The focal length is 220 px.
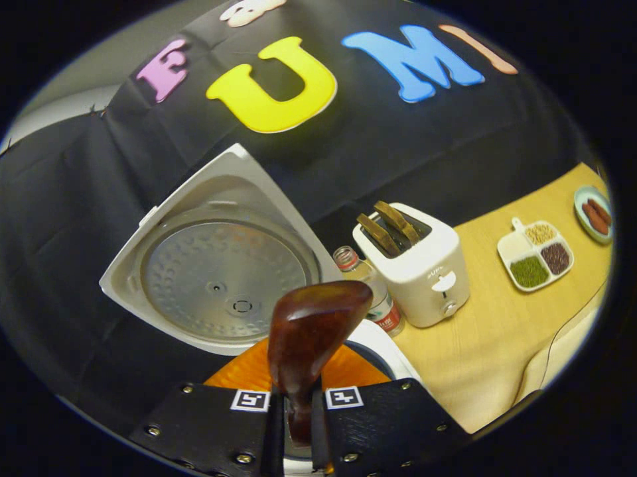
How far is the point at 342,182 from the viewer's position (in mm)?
521

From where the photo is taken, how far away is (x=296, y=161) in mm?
505

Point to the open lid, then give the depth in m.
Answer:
(220,271), 0.196 m

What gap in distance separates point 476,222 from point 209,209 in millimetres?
563

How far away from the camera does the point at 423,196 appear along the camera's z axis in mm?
510

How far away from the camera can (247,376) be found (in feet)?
0.254

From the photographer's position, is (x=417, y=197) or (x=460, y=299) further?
(x=417, y=197)

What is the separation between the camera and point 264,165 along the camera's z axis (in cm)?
51.4

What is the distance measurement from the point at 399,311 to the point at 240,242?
29.6cm

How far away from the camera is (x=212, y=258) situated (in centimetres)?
18.8

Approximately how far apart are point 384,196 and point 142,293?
0.543 metres

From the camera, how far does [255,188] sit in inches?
6.46

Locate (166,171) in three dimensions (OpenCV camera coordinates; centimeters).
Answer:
(-47.0, -24.6, 52.7)

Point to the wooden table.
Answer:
(485,351)

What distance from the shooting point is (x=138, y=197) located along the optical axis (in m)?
0.529

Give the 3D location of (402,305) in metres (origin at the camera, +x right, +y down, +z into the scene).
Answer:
(0.134, 0.118, 0.307)

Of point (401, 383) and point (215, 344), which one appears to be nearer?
point (401, 383)

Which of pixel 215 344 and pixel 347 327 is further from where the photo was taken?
pixel 215 344

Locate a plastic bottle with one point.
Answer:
(376, 301)

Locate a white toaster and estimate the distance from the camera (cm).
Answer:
(423, 271), 24.4 cm

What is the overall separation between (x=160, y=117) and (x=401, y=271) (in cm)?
80.9

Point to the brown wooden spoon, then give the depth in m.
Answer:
(312, 331), 0.064 m
